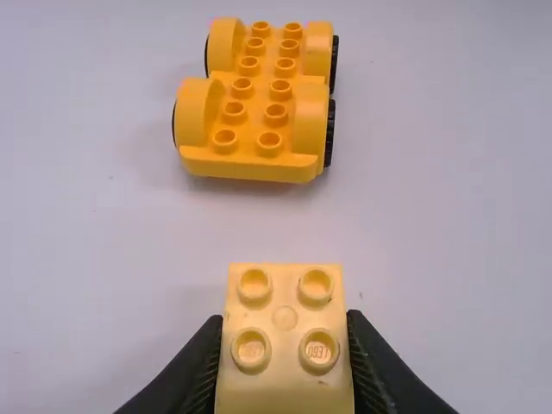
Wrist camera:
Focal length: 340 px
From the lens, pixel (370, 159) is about 145 millimeters away.
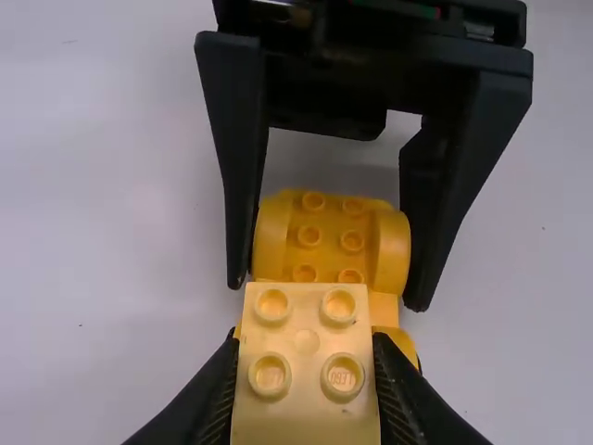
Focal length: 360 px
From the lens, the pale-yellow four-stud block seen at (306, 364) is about 83 millimeters away.
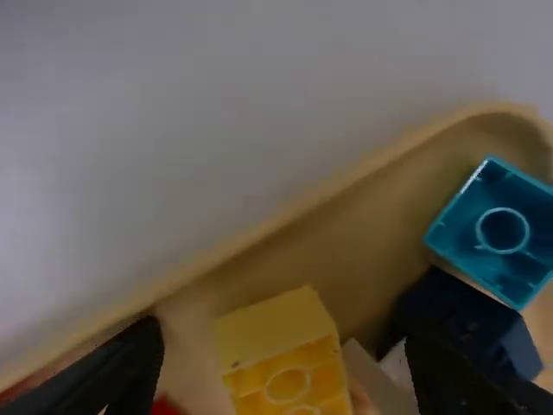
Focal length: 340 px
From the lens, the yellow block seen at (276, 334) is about 91 millimeters away.
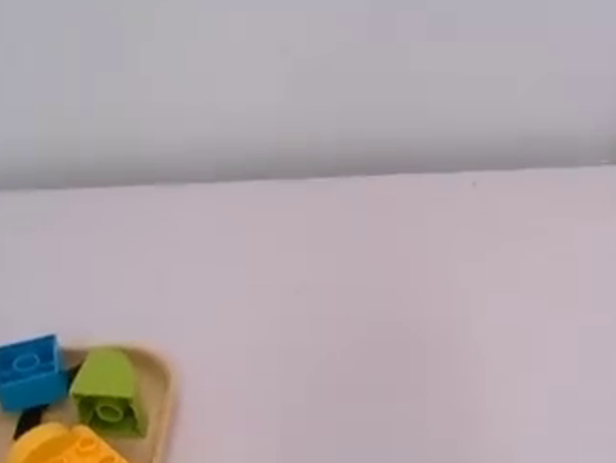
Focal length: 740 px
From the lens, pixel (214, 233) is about 514 millimeters away.
